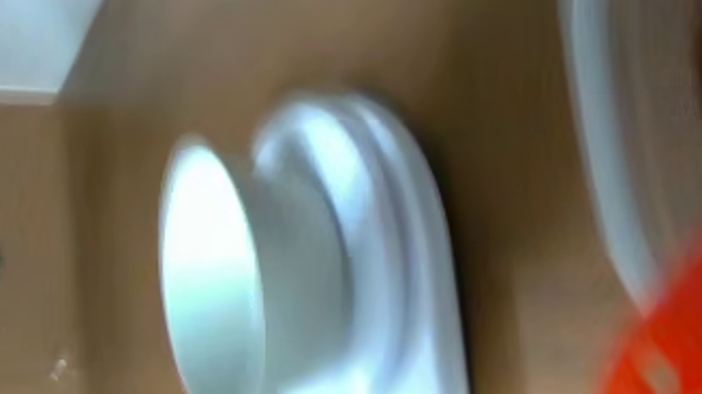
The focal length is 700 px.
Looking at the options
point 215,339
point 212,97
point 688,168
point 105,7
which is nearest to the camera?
point 688,168

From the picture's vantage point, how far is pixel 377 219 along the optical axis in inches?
10.86

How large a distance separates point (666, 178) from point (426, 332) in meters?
0.15

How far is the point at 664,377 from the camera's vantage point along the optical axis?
0.393 ft

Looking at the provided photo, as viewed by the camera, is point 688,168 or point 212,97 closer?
point 688,168

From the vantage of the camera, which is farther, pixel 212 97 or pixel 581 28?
pixel 212 97

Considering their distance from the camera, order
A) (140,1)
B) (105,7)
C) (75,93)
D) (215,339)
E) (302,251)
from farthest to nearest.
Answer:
(75,93)
(105,7)
(140,1)
(215,339)
(302,251)

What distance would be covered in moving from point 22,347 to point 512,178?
92.8cm

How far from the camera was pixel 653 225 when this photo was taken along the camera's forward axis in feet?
0.44

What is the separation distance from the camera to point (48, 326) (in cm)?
101.6

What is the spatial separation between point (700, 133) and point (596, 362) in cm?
11.3

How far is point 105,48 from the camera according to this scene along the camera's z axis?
2.686ft

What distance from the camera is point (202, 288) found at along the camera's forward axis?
35.5cm

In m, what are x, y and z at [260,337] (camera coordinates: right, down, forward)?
(-0.033, 0.052, 0.256)

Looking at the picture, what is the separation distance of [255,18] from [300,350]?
26.0cm

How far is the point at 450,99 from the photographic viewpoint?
0.29 metres

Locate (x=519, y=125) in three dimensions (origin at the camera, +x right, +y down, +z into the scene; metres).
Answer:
(0.063, -0.027, 0.259)

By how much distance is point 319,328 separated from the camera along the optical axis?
0.28 m

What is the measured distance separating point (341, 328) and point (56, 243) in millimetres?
881

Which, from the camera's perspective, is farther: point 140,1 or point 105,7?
point 105,7

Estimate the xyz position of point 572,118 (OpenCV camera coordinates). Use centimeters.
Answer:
(7.6, -2.7, 23.6)

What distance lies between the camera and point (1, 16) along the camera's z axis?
83.7 centimetres

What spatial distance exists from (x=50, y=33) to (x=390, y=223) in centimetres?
76.2
